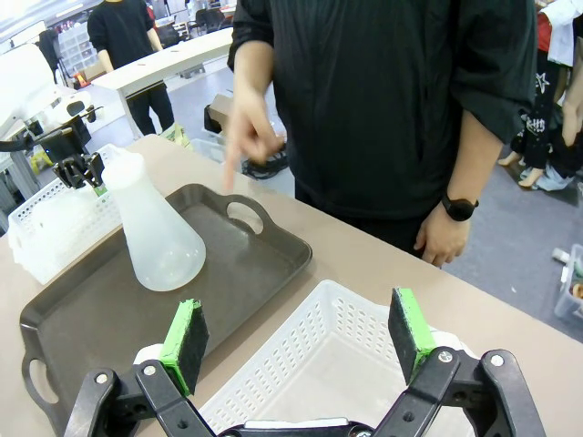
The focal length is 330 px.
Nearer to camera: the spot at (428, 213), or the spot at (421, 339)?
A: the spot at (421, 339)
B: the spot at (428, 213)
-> A
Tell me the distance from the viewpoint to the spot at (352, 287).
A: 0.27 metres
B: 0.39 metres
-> B
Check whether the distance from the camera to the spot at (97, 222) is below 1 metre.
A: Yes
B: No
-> A
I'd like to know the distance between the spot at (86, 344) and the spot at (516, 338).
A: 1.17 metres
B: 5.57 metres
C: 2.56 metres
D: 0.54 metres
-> D
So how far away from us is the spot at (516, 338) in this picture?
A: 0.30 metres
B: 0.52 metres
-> A
